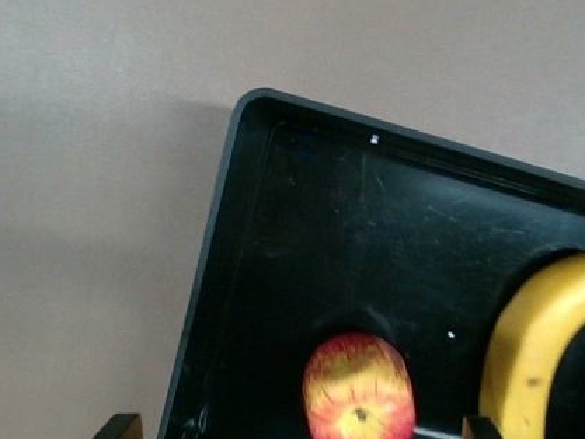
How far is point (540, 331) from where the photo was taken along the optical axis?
0.317 meters

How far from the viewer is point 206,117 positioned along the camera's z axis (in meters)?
0.347

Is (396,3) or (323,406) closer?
(323,406)

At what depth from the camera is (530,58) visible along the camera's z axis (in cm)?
33.2

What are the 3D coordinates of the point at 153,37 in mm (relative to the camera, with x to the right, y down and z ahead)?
(-84, -110, 341)

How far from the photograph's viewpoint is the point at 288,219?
35.4cm

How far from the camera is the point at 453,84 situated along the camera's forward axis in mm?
337

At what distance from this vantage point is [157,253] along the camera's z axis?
0.360 metres

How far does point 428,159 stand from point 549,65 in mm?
97

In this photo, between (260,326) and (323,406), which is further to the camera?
(260,326)

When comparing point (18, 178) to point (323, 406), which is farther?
point (18, 178)

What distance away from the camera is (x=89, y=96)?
13.71 inches

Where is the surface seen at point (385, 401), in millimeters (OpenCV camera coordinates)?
(52, 103, 300)

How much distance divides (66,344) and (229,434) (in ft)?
0.412

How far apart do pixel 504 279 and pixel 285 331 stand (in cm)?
15.1

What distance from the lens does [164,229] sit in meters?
0.358

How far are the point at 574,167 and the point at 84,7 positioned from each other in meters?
0.321

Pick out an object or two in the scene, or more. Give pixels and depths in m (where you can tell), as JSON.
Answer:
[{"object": "box wall", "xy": [208, 306]}, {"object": "apple", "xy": [359, 400], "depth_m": 0.300}, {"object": "banana", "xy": [539, 347], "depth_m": 0.318}]
